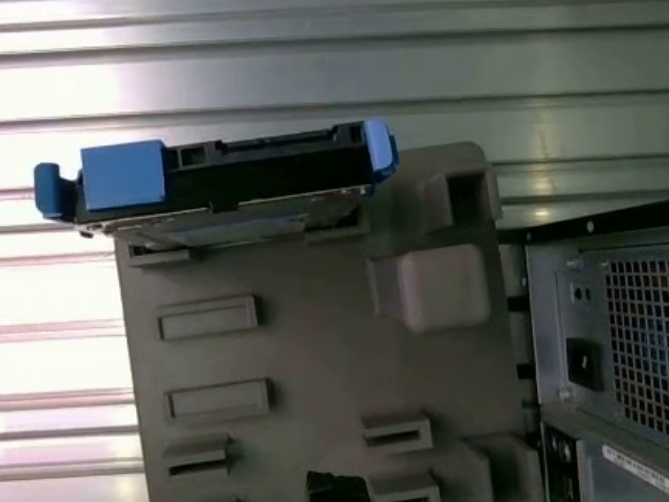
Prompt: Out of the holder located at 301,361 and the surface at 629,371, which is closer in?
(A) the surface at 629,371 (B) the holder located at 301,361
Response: (A) the surface at 629,371

